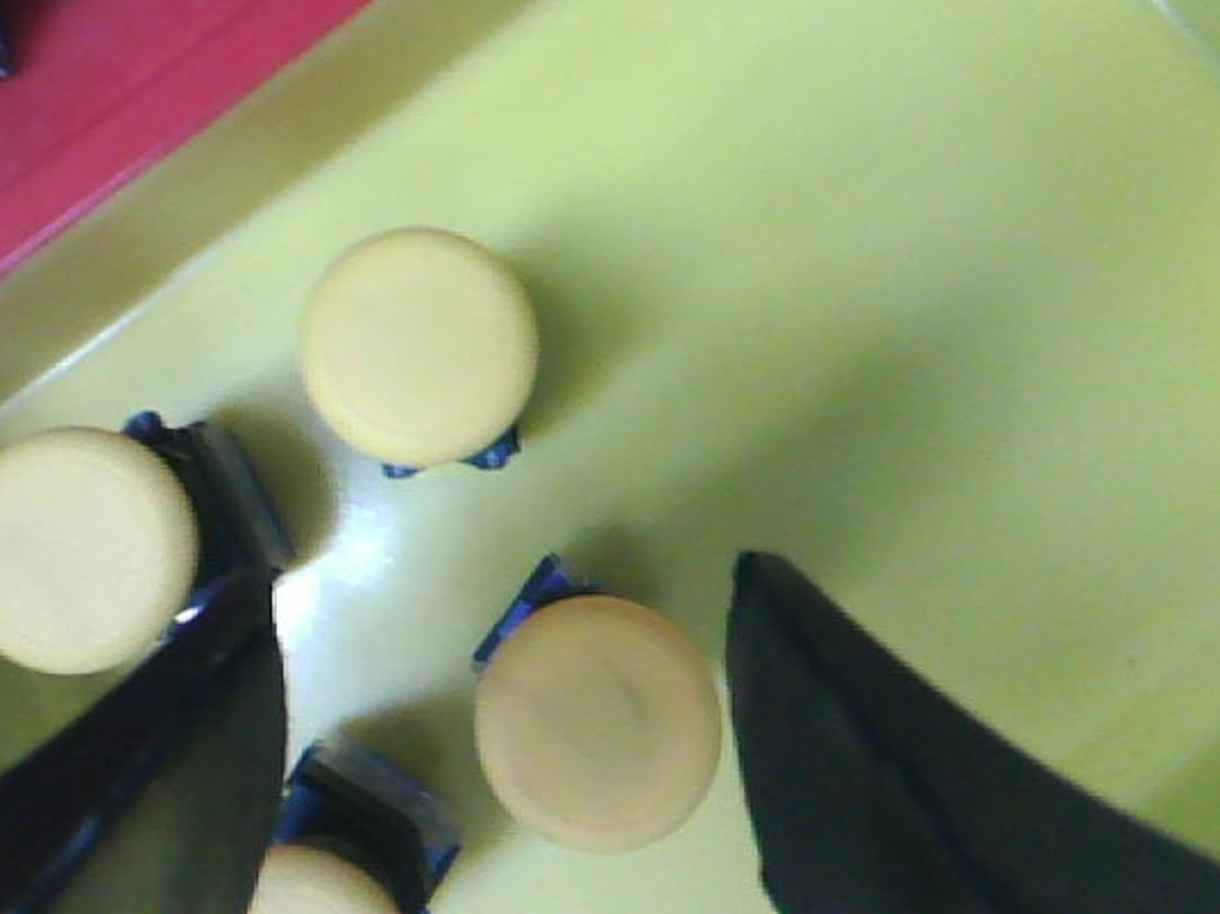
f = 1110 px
For a two-finger grasp, how wide is the yellow button at (x=422, y=341)?
A) 37 millimetres
B) 22 millimetres
A
How far is the yellow button at (x=422, y=341) from where the picture was taken?
A) 367 millimetres
B) 1606 millimetres
C) 767 millimetres
D) 175 millimetres
D
distance from camera to the red tray at (x=139, y=28)?
A) 260 millimetres
B) 410 millimetres
A
How far off is the yellow tray at (x=846, y=164) from the red tray at (x=139, y=28)?
A) 244 millimetres
B) 111 millimetres
C) 165 millimetres
D) 361 millimetres
C
